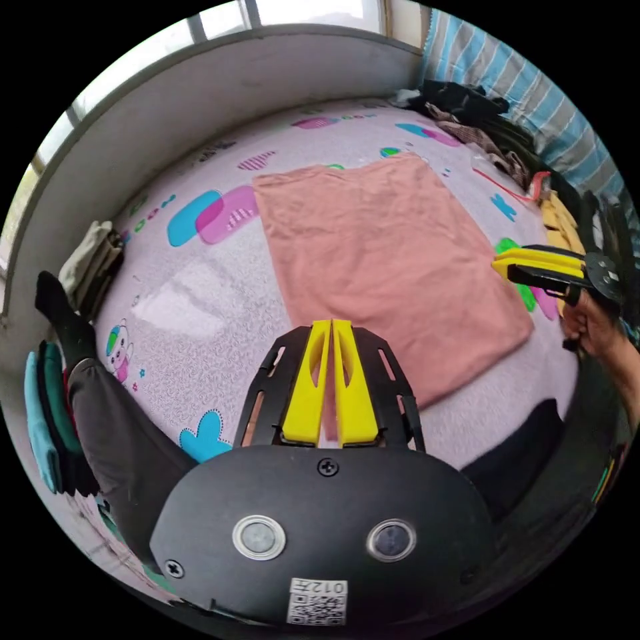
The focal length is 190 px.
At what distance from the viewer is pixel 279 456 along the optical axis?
0.165 ft

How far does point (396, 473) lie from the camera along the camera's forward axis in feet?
0.147

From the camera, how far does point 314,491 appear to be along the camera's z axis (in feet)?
0.136

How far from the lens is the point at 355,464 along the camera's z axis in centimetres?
4.8

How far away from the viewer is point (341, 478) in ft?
0.147

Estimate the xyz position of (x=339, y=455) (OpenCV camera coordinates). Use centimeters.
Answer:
(0.5, 4.1, 5.1)

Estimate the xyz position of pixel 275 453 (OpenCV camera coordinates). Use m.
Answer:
(-0.015, 0.041, 0.051)

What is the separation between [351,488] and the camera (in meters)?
0.042

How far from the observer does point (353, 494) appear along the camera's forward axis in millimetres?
41

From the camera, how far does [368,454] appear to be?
51 mm

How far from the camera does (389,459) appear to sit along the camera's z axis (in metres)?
0.049
